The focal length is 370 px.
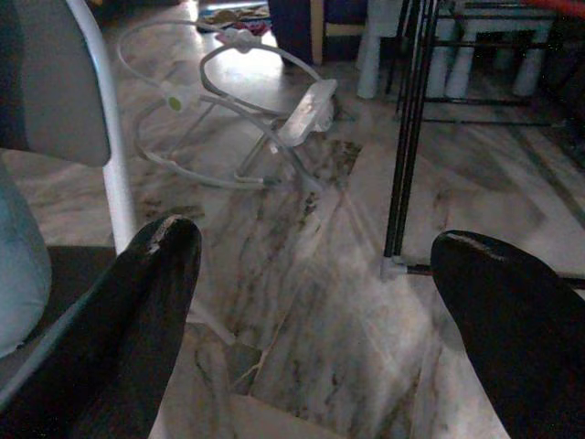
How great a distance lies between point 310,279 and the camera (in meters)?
0.87

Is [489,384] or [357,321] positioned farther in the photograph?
[357,321]

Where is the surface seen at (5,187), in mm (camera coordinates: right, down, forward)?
(-240, -25, 304)

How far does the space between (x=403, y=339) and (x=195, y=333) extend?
434 mm

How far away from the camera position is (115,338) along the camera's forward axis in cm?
5.8

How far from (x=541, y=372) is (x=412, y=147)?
69.2 centimetres

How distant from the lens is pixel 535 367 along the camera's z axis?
0.06 m

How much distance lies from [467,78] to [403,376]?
1069 mm

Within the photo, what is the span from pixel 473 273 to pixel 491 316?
0.43 inches

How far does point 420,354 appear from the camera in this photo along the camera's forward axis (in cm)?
73.8

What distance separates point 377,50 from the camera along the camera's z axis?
1.28 metres

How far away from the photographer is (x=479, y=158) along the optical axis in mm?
1129

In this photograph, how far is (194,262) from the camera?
0.09 metres

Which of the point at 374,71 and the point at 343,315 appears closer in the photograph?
the point at 343,315

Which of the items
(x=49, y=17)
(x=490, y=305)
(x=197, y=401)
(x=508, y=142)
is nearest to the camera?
(x=490, y=305)

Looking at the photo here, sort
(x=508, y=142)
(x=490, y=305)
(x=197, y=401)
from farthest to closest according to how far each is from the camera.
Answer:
(x=508, y=142)
(x=197, y=401)
(x=490, y=305)

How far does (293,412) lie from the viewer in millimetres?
681

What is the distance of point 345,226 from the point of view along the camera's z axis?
97.0 cm

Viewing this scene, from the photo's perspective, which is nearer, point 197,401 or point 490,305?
point 490,305

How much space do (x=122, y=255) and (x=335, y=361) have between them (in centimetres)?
72.7

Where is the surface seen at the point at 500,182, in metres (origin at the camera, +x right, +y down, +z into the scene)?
(0.579, -0.101, 1.056)

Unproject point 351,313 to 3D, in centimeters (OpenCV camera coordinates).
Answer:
(11.9, 20.6, 80.6)

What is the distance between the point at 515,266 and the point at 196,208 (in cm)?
100.6
